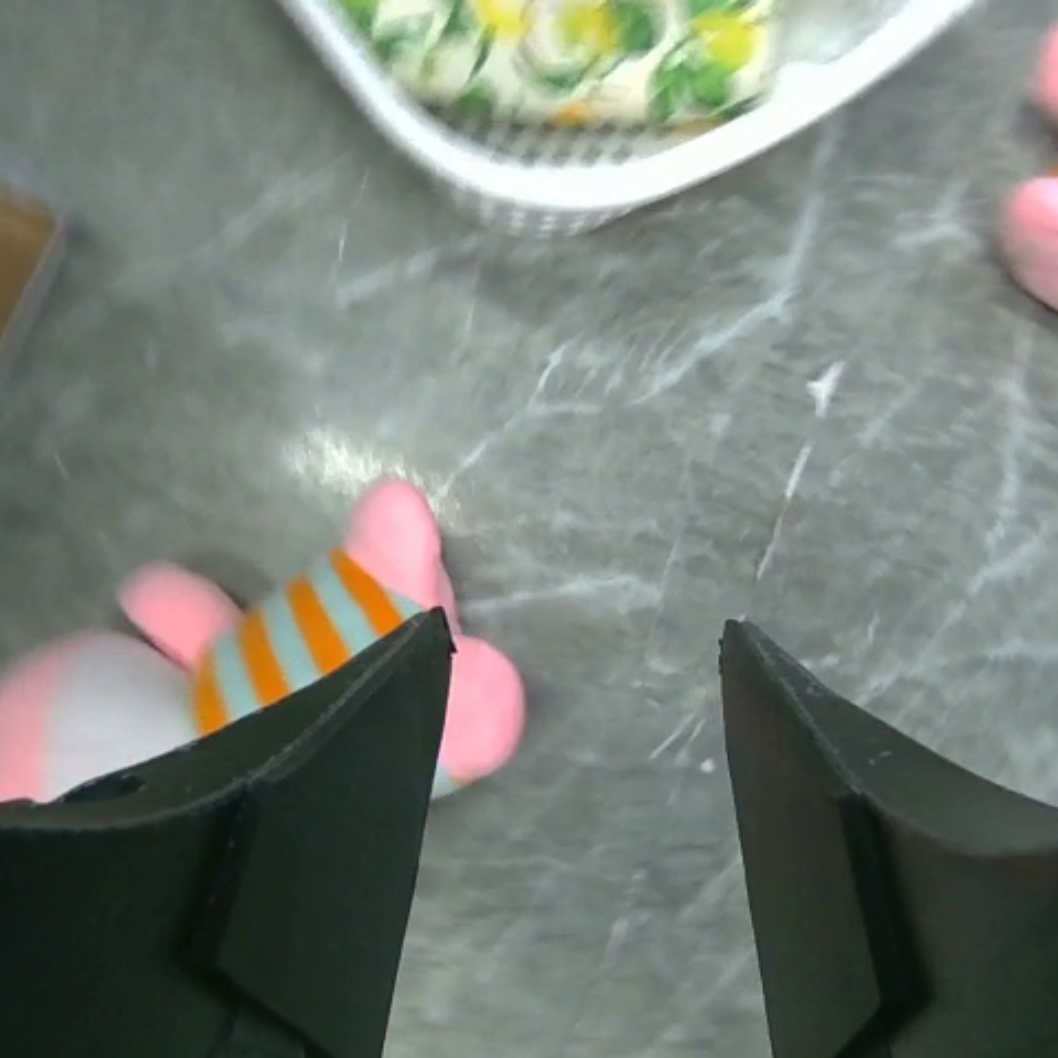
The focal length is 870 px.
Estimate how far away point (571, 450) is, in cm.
33.9
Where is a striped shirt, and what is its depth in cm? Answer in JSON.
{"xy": [303, 640], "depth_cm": 25.8}
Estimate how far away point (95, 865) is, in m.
0.051
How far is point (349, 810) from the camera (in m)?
0.098
